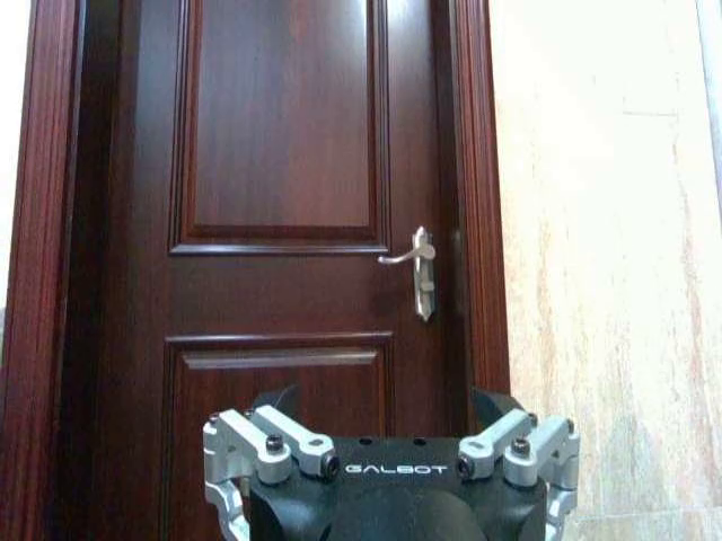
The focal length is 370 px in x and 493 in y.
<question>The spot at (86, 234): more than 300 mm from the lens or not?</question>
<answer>yes</answer>
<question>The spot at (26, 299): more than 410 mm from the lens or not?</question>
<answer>yes</answer>
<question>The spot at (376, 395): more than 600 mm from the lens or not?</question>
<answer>yes</answer>
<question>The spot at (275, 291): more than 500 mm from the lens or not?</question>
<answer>yes</answer>
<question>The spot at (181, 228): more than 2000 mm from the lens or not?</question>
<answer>no</answer>
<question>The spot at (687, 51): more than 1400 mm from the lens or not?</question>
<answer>no</answer>
